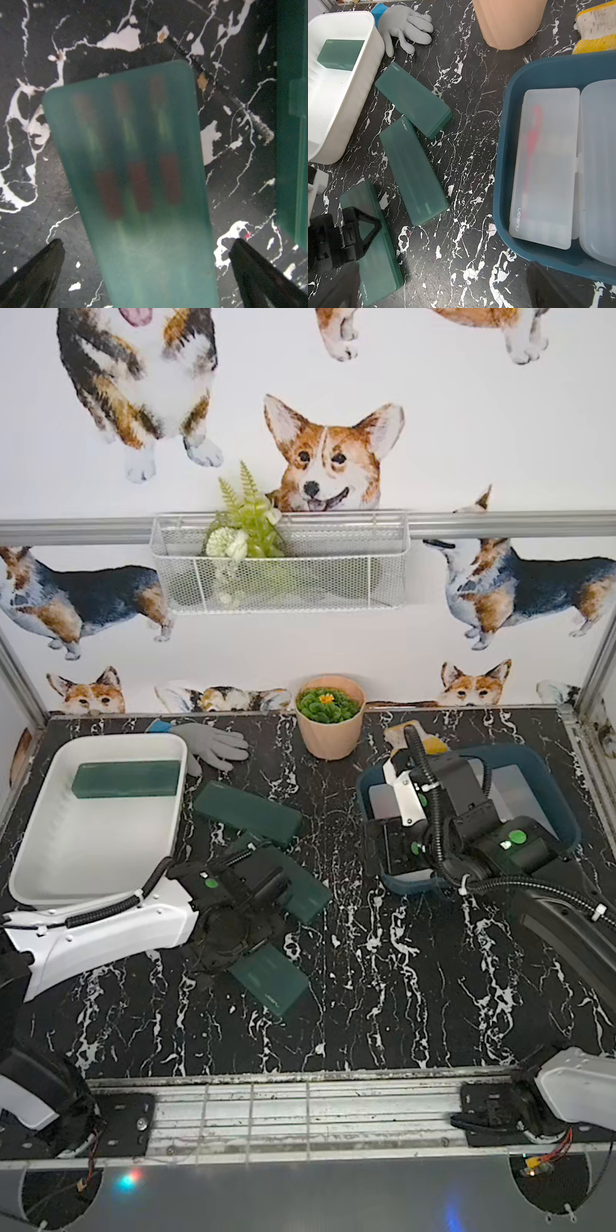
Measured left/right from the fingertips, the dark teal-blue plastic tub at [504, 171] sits 8 centimetres right.
